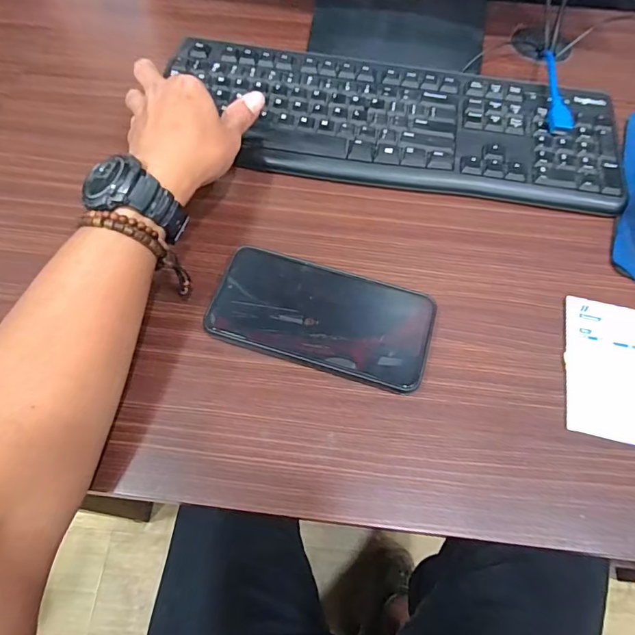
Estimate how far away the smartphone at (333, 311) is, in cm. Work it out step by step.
Edges: (216, 288), (429, 348)
Physical size across the view ≈ 16.6 cm
Apparent size = √((429 - 216)² + (348 - 288)²) = 221 px
Focal length ≈ 450 px
Depth = focal length × physical size / apparent size = 450 × 16.6 / 221 = 33.8 cm
